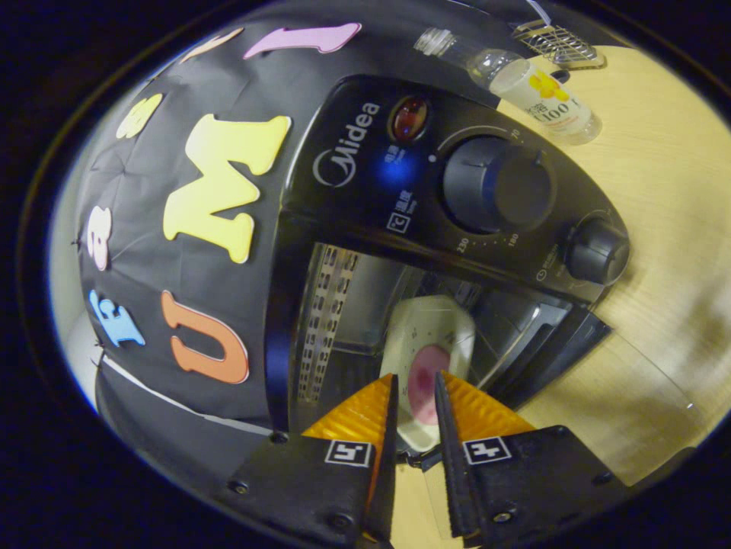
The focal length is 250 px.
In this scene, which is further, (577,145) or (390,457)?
(577,145)

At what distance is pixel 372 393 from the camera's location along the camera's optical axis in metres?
0.111

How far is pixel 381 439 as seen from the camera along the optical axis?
7.0 cm

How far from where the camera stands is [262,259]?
19.06 inches

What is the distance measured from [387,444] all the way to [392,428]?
12 mm

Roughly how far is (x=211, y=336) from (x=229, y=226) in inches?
12.87

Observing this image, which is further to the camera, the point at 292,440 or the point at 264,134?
the point at 264,134

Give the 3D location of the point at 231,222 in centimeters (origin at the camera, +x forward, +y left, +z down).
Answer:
(45.8, 29.6, -12.7)

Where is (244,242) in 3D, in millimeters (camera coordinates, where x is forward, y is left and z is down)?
(472, 265, -77)

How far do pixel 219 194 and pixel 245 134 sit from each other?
0.156 meters

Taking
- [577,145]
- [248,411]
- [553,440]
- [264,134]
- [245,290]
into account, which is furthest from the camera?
[248,411]

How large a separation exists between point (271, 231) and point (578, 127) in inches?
20.63

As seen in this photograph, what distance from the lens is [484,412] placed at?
3.09 inches

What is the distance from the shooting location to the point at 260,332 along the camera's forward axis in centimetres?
52.8

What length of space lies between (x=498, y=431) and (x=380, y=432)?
1.82 inches

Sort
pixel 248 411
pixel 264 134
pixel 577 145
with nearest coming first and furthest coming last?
pixel 577 145 → pixel 264 134 → pixel 248 411

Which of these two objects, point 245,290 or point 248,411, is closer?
point 245,290

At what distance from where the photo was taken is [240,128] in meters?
0.377

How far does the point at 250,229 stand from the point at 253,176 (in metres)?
0.125

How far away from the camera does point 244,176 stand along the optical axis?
16.74 inches

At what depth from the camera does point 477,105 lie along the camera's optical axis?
0.075 meters

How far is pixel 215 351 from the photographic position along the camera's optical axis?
0.548 meters

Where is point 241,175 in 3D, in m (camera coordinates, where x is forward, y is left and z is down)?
(0.423, 0.273, -0.232)
